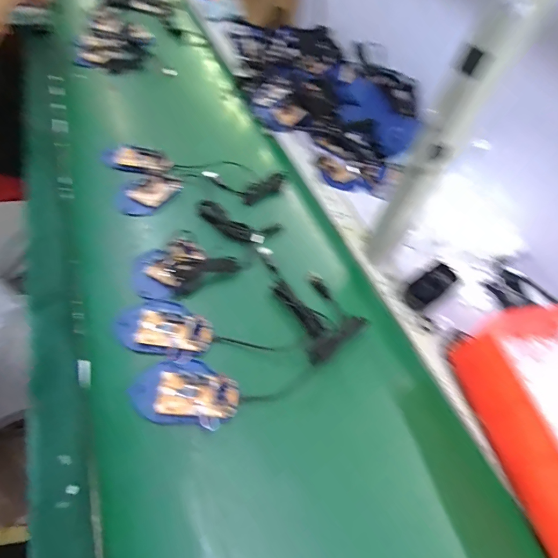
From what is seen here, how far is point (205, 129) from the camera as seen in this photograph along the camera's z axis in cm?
113.9

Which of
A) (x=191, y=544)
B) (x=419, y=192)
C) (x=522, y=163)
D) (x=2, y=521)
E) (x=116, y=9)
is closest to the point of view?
(x=191, y=544)

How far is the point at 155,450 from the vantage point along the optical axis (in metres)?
0.363

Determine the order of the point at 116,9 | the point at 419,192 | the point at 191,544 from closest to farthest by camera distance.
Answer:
the point at 191,544
the point at 419,192
the point at 116,9

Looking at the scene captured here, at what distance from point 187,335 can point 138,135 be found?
0.805 m

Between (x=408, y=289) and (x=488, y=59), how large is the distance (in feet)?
0.965

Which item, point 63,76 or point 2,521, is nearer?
point 63,76

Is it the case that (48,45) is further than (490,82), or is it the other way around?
(48,45)

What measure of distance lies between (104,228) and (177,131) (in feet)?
2.171

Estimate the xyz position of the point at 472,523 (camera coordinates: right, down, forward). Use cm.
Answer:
(19.7, 24.9, 36.3)

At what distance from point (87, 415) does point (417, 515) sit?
35.9 centimetres

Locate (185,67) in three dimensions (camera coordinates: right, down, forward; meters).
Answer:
(-0.232, -0.525, 0.913)

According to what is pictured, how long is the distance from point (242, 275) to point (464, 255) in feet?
1.254

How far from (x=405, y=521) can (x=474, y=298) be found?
0.334 meters

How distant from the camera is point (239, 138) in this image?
1.236 m

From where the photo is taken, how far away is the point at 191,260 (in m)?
0.495

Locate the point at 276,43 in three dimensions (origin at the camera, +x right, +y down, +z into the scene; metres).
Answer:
(-0.006, -0.604, 0.941)

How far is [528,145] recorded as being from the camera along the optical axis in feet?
2.059

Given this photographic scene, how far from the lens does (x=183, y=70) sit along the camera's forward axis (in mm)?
915

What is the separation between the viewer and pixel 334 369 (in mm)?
441

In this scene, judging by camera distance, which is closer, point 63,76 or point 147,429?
point 147,429

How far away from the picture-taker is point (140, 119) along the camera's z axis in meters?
0.982

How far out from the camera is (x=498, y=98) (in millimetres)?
596
